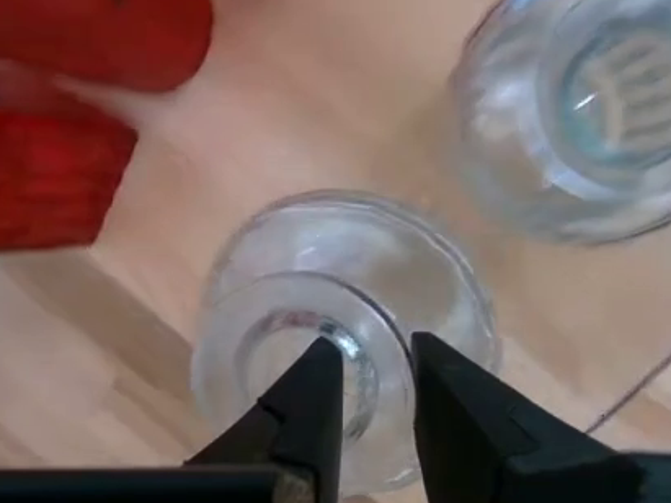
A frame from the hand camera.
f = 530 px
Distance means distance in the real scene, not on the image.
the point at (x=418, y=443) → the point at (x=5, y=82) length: 6.4 in.
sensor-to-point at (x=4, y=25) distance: 4.5 in.
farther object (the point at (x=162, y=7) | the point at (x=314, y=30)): The point at (x=314, y=30).
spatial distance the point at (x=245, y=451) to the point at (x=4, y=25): 4.3 in.
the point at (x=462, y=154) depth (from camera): 7.3 in.
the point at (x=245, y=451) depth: 2.4 in.
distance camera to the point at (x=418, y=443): 3.6 in.
